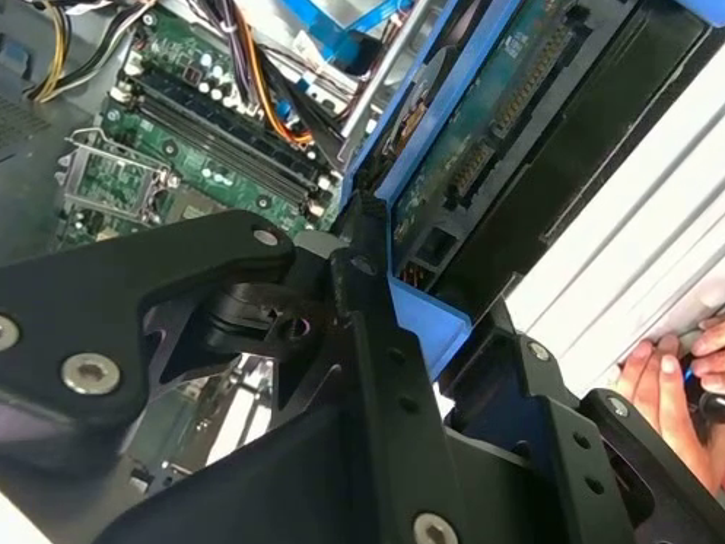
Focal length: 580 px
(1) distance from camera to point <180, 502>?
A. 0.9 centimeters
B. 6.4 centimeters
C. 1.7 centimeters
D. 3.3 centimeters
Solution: B
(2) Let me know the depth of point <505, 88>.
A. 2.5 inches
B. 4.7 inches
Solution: B
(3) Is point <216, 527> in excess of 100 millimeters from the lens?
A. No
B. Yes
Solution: A
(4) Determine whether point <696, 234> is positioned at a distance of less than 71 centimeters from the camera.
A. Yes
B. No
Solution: A
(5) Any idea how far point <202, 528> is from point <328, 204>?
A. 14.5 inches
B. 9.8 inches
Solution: A
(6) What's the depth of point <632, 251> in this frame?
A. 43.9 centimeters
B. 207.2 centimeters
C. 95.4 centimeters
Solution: A
